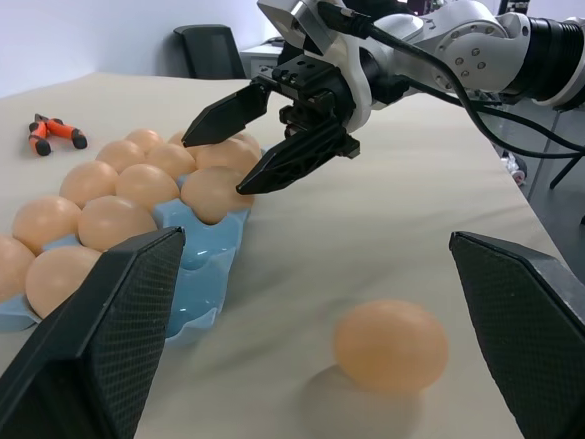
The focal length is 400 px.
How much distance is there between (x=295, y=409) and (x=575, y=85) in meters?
0.29

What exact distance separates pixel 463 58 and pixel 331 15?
0.376 ft

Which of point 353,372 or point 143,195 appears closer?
point 353,372

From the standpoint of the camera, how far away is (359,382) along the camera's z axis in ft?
0.54

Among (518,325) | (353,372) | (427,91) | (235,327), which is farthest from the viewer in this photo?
(427,91)

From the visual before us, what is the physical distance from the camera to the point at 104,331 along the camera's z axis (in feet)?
0.20

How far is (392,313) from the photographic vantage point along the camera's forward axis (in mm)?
164

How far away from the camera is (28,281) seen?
0.18 meters

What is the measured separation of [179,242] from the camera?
10.1 cm

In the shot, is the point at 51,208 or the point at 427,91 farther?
the point at 427,91

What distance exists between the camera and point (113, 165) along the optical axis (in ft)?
0.91

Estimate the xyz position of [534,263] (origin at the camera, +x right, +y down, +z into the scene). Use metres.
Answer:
(0.045, 0.008, 0.073)

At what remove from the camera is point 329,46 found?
0.24 m

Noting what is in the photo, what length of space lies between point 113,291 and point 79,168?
0.727 feet

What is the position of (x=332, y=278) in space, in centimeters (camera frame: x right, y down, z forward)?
(2.6, 3.8, 25.6)

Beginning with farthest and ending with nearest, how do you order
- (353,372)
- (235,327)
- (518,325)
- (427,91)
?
(427,91) → (235,327) → (353,372) → (518,325)

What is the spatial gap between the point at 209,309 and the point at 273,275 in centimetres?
7.2

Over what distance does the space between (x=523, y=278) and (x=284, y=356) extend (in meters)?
0.14

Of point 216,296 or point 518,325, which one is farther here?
point 216,296

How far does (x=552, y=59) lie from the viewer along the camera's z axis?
272 mm

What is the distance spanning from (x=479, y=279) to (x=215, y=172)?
0.646ft

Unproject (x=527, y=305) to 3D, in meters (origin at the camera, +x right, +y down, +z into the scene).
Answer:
(0.042, 0.016, 0.071)

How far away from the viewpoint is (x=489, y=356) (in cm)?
8.5
